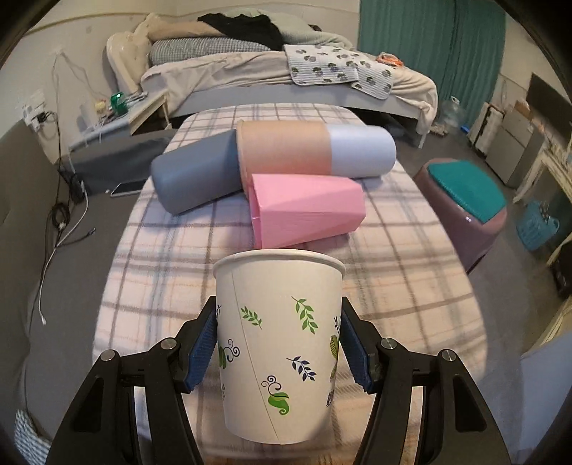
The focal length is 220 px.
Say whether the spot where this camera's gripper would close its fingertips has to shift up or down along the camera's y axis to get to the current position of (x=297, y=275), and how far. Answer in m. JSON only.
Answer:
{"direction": "up", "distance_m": 0.023}

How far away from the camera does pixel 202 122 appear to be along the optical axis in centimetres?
39.9

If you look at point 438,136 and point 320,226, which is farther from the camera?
point 438,136

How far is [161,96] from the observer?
831mm

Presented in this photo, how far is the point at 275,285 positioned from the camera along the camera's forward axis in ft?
0.277

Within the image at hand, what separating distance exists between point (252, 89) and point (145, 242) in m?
1.190

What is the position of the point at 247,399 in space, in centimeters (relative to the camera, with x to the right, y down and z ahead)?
(-1.2, 6.3, 7.4)

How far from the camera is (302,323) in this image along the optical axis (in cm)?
8.0

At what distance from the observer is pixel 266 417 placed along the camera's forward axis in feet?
0.225

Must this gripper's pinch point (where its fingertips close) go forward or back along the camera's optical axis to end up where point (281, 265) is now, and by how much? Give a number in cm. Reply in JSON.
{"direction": "back", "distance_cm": 4.4}

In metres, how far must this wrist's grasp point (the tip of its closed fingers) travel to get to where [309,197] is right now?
0.083

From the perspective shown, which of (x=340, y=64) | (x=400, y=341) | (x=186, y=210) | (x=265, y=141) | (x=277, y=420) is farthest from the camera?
(x=340, y=64)

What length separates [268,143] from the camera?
185mm

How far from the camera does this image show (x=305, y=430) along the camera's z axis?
0.067m

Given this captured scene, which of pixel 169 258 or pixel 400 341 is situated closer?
pixel 400 341

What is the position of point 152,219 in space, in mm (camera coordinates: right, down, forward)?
(-148, -30, 229)

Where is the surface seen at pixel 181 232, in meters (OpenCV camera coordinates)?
(-0.102, -0.013, 0.218)

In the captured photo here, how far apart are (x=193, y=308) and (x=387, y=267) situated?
0.180 m

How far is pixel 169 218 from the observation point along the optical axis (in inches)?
9.06

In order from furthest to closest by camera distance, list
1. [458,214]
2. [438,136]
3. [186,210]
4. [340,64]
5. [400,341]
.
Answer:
[438,136] > [340,64] > [458,214] > [186,210] > [400,341]

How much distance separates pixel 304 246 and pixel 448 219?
14.05 inches

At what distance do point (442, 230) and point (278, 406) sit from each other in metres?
0.267

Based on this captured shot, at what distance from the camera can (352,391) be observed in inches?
5.05

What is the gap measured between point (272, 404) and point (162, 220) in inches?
8.82

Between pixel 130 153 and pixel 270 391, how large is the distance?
2.371ft

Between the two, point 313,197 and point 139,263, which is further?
point 139,263

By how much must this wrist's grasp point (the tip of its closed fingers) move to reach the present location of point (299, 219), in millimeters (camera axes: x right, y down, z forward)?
(17, -54, 36)
